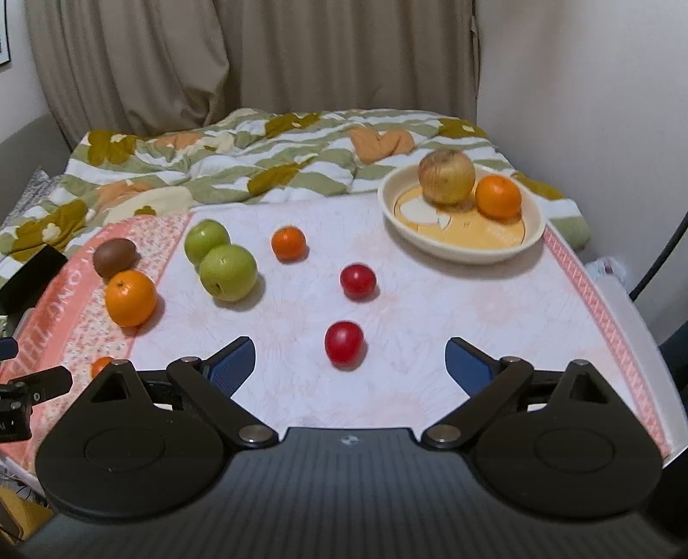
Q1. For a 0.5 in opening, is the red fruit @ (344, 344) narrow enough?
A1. no

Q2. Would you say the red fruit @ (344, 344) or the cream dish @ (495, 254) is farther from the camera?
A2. cream dish

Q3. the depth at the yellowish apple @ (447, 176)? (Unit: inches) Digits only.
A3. 13.5

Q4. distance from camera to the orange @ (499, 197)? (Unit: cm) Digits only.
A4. 33.7

